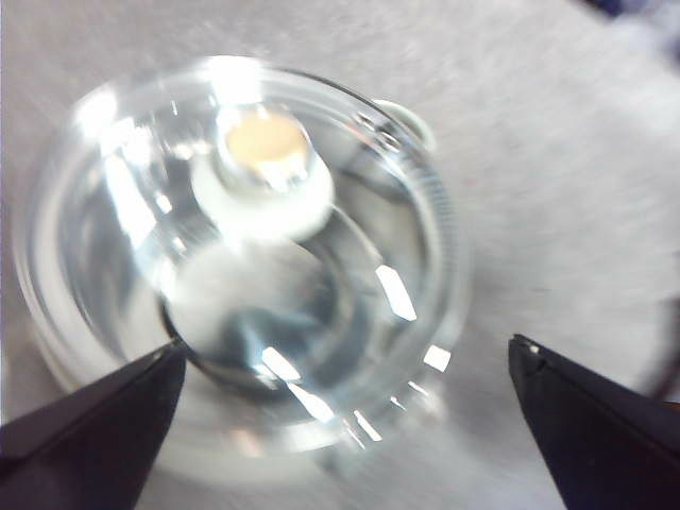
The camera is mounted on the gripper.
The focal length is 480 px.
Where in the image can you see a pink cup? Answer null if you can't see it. null
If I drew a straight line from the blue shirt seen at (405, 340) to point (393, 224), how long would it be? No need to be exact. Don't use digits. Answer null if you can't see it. null
So how far away from us is the closed lid seen at (351, 320) in this picture? No need to be exact. Don't use digits. Answer null if you can't see it. thirty-seven centimetres
